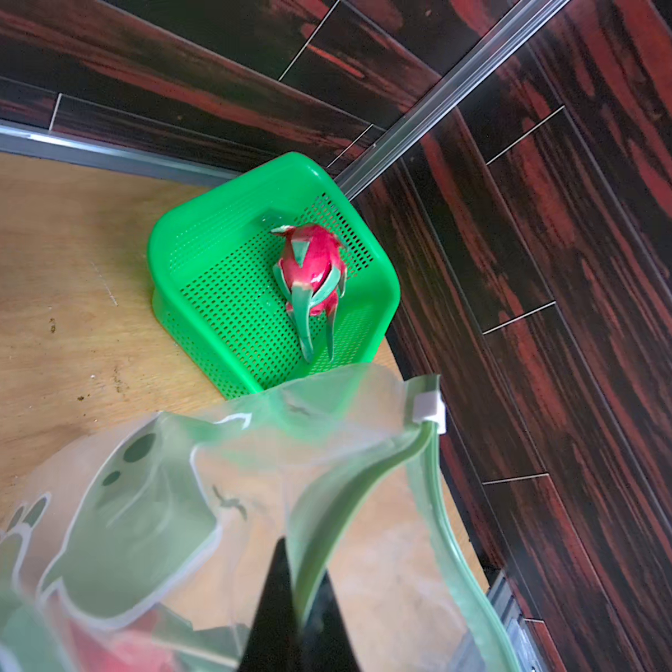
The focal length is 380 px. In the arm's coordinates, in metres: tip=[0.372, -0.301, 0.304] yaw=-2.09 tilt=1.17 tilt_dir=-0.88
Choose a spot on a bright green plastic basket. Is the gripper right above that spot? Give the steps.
Bright green plastic basket: pixel (214, 248)
Spot straight below the gripper: (48, 582)
Gap right in the picture ≈ 0.080 m
Gap up in the picture ≈ 0.349 m
Picture right, in the arm's axes = (cos(yaw), sin(yaw)) = (cos(-2.09), sin(-2.09)) = (-0.496, -0.868)
Picture up, in the arm's axes = (-sin(yaw), cos(yaw)) = (0.868, -0.496)
Move = gap right × picture right + gap up × picture up = 0.080 × (-0.496, -0.868) + 0.349 × (0.868, -0.496) = (0.263, -0.243) m
New position = tip + move = (0.372, -0.301) + (0.263, -0.243) = (0.635, -0.544) m
Distance to move = √(0.263² + (-0.243)²) = 0.358 m
Lined up (within 0.02 m)? 0.358 ≥ 0.02, so no
